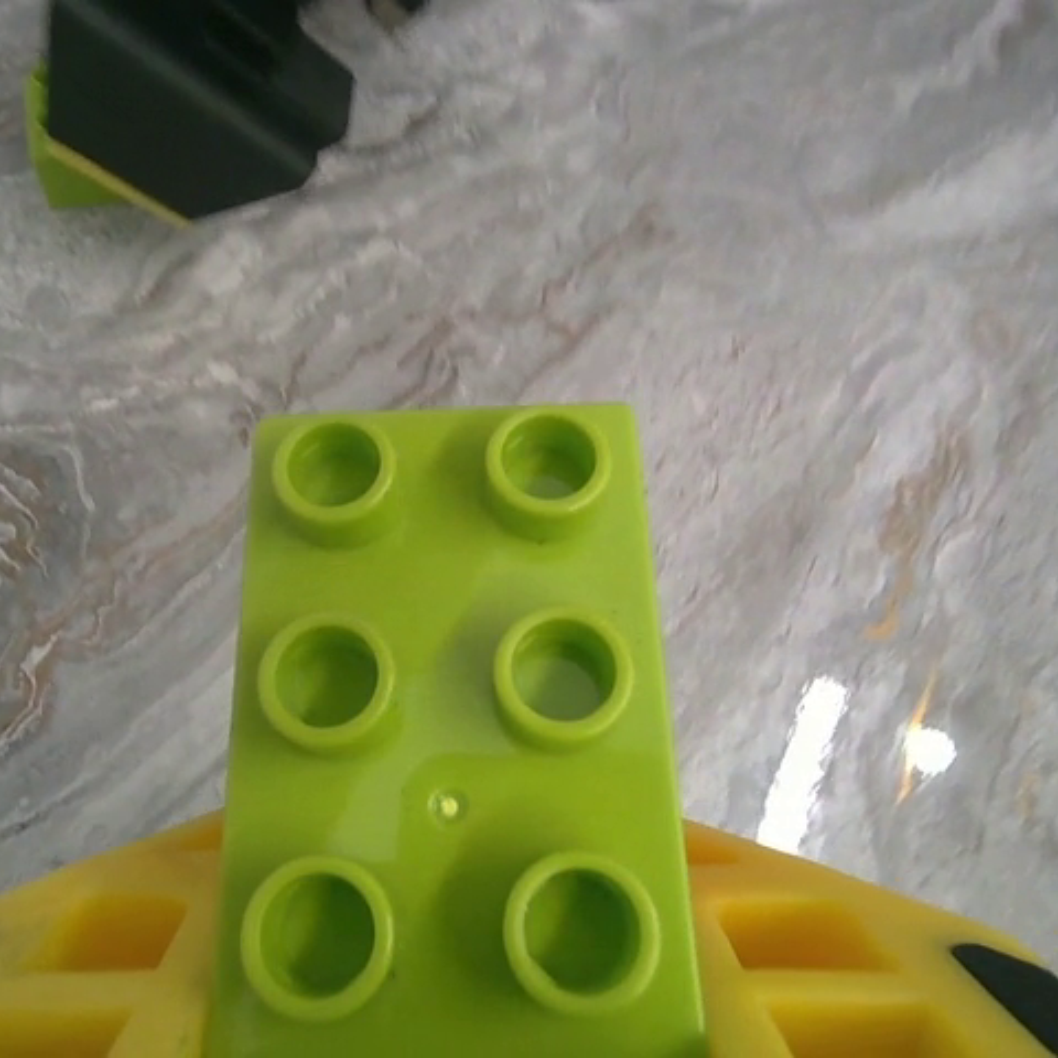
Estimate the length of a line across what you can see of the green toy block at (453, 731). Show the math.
Actual size ≈ 3.0 cm
Edges: (232, 731), (668, 731)
Size in pixels = 668 - 232 = 436 px
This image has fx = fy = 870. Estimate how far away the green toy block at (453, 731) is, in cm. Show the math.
Depth = focal length · actual size / size in pixels = 870 · 3.0 / 436 = 6.0 cm
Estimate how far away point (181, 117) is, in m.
0.177
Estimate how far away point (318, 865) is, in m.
0.056
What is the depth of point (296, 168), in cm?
19.0
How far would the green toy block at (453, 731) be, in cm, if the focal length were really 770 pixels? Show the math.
Depth = focal length · actual size / size in pixels = 770 · 3.0 / 436 = 5.3 cm
